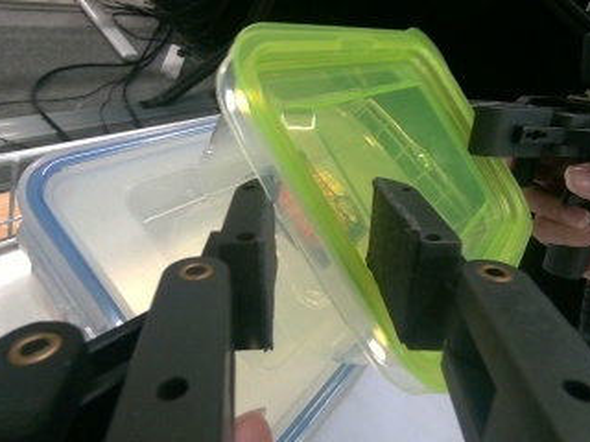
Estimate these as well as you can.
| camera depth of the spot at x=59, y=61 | 146.0 cm |
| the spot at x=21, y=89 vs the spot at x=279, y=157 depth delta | 118.0 cm |
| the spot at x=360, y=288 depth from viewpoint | 11.6 cm |
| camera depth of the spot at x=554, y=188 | 26.6 cm |
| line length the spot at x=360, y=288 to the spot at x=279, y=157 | 4.5 cm |
